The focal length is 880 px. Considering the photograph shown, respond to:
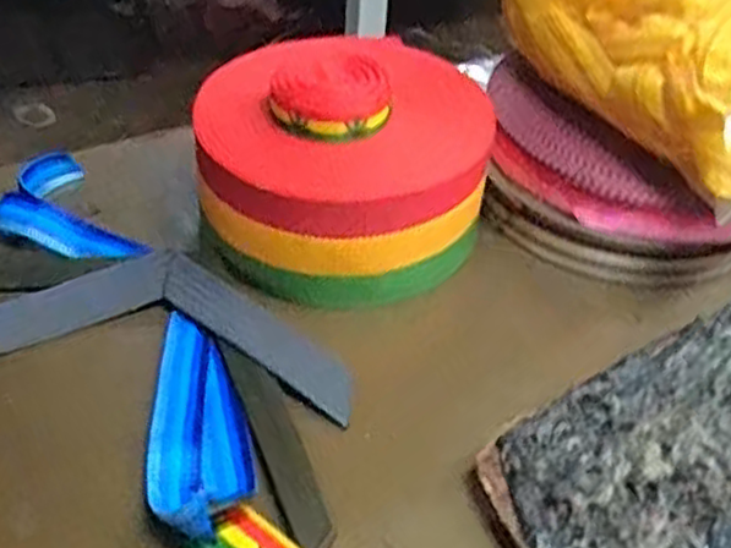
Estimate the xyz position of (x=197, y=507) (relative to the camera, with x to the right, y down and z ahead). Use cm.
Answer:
(-7.0, 9.8, 36.7)

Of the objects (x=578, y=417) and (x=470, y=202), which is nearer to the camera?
(x=578, y=417)

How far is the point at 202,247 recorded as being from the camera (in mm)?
524

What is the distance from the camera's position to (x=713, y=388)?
0.422 m

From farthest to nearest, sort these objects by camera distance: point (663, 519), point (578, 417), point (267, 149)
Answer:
1. point (267, 149)
2. point (578, 417)
3. point (663, 519)

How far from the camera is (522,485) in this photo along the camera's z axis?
39.1 centimetres

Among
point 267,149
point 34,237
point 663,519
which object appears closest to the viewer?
point 663,519

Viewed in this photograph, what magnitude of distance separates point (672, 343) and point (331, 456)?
7.13 inches

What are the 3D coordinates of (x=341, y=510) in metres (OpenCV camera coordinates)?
(-0.011, 0.109, 0.406)

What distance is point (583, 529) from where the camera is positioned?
37.5cm

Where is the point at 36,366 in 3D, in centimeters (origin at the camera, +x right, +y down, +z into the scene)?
(-17.3, 4.8, 45.9)

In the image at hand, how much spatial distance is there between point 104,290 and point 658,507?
0.312 metres

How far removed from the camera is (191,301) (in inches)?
19.29

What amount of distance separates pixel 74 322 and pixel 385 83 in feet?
0.723

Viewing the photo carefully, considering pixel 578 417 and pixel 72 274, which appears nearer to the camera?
pixel 578 417

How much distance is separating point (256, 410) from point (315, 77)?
0.618 ft

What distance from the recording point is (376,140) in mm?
487

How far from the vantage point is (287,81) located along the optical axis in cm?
50.0

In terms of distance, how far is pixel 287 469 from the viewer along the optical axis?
42.4cm

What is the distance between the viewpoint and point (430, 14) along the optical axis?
5.246 ft

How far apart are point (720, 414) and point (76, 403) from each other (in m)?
0.311

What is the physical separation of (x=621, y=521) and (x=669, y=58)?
0.823 ft
